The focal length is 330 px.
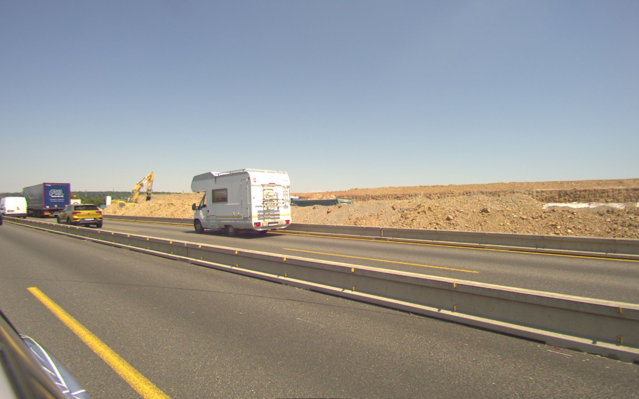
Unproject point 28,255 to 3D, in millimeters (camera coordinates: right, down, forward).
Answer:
(-8776, 1693, 10195)

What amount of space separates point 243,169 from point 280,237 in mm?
3286

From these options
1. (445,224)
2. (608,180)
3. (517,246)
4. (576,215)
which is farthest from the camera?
(608,180)

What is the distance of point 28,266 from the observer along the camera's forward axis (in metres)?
8.27

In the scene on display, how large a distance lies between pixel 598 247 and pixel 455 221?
795 centimetres

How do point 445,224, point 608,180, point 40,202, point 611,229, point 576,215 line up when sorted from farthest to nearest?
point 40,202
point 608,180
point 445,224
point 576,215
point 611,229

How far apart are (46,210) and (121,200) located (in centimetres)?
2433

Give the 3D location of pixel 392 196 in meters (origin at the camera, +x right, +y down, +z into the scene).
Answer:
(10.42, -0.32, 44.10)

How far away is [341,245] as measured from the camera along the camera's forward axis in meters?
11.5

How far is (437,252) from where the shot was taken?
9.51 meters

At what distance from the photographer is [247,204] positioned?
13.6m

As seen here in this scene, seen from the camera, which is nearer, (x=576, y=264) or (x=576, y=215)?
(x=576, y=264)

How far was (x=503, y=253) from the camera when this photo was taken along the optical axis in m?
9.16

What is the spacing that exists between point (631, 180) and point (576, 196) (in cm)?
436

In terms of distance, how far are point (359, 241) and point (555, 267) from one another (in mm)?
6355

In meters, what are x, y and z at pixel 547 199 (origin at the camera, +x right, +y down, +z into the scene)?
(22.99, 0.11, 32.70)

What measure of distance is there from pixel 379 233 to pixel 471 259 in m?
4.72

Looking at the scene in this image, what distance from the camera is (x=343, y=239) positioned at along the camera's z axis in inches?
533

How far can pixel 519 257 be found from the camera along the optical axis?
335 inches

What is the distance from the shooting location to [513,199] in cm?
3427

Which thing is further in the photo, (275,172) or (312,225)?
(312,225)

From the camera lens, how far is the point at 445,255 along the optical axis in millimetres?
8995
